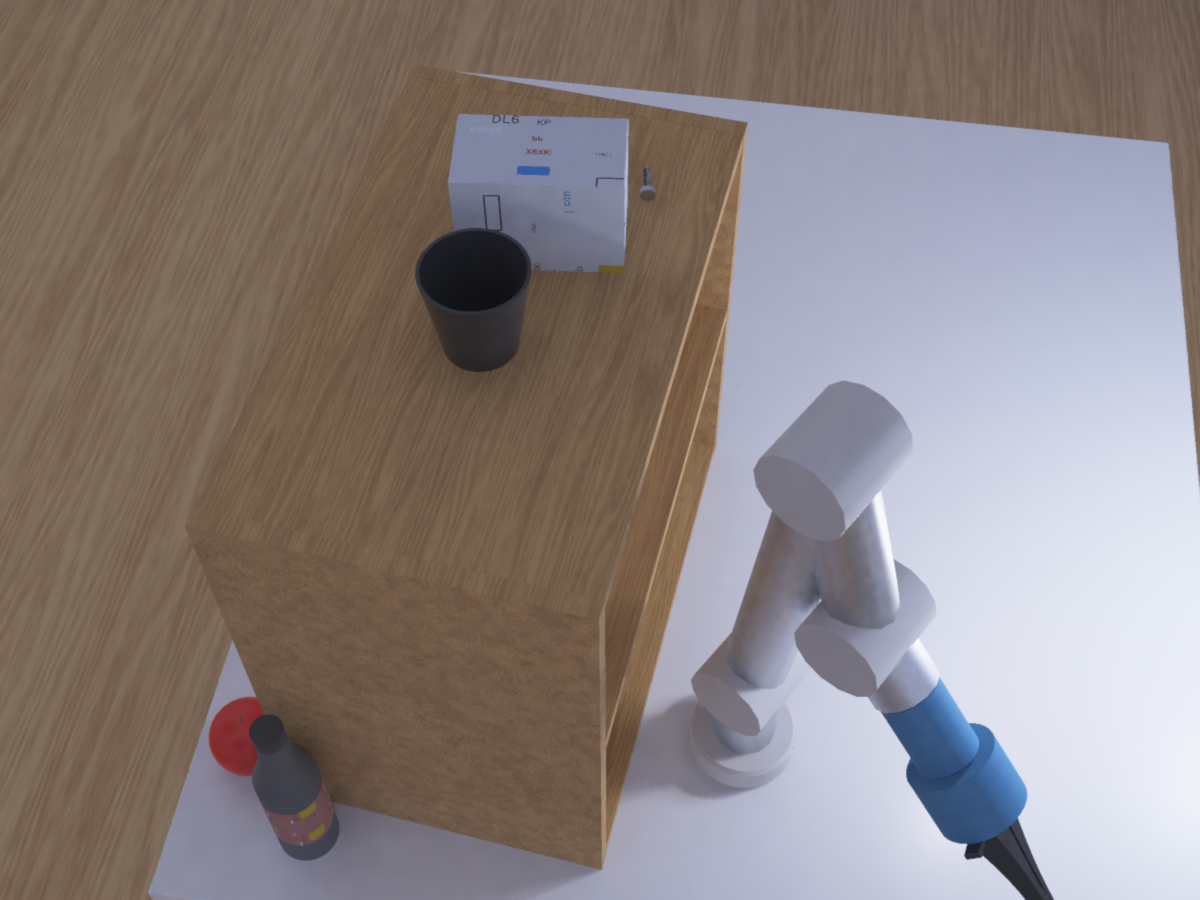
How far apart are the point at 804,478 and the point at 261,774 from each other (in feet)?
1.956

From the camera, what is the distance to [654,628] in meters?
1.616

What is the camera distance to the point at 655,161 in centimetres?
134.6

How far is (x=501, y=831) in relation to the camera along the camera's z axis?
1466 mm

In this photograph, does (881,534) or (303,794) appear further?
(303,794)

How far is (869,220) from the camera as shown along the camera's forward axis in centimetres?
198.3

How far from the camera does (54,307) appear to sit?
3006 millimetres

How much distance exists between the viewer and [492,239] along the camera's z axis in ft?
3.890

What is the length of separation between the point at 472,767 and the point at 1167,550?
32.70 inches

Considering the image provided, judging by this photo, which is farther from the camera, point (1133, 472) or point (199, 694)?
point (199, 694)

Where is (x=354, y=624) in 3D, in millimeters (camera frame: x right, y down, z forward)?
(-191, 136, 1186)

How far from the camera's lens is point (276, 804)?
1.374 m

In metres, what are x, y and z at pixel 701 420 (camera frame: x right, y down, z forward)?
(0.115, -0.033, 1.721)

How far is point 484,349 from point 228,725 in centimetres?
54.4

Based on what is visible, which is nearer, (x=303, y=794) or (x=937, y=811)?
(x=937, y=811)

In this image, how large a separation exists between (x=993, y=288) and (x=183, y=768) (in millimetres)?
1459

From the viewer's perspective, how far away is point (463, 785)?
54.98 inches
